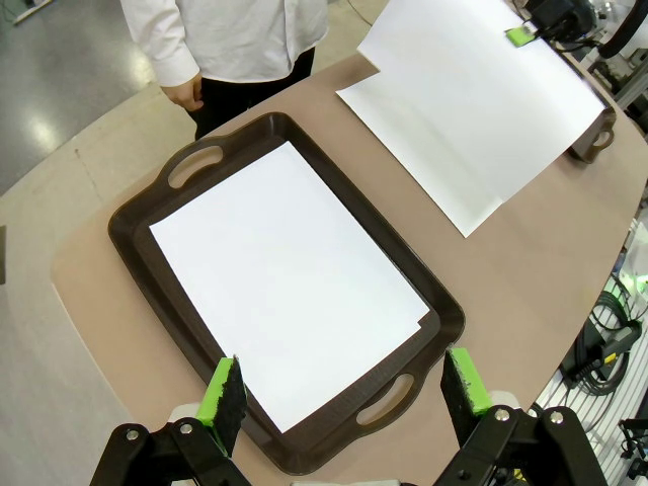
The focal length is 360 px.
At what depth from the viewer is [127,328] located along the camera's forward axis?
1.286 feet

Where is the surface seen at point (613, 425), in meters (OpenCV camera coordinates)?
(0.657, 0.383, 0.596)

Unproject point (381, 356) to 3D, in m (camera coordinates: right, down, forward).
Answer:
(0.063, 0.117, 0.429)

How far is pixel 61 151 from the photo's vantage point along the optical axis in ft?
4.122

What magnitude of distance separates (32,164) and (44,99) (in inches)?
15.98

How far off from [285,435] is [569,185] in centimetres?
62.7

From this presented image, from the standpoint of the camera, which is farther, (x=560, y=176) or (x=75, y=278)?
(x=560, y=176)

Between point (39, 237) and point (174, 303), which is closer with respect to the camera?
point (174, 303)

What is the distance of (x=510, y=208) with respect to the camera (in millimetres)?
523

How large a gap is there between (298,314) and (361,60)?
0.440 m

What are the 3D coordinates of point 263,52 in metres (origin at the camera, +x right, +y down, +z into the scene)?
(-0.117, -0.375, 0.578)

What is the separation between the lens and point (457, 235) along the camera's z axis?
1.618 ft

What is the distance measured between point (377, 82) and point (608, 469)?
38.36 inches

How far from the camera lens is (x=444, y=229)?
493mm

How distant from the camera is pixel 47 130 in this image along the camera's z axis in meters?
1.267

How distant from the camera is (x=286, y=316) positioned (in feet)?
1.397

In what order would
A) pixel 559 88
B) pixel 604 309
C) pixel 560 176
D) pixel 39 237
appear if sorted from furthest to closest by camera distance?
pixel 39 237 → pixel 604 309 → pixel 560 176 → pixel 559 88

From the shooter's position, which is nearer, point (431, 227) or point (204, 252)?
point (204, 252)

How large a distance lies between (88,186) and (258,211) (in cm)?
120.3

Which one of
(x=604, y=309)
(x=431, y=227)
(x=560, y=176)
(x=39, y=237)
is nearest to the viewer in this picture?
(x=431, y=227)

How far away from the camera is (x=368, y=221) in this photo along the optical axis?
466 millimetres

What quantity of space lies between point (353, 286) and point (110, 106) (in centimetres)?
153.6

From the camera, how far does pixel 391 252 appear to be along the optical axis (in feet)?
1.518
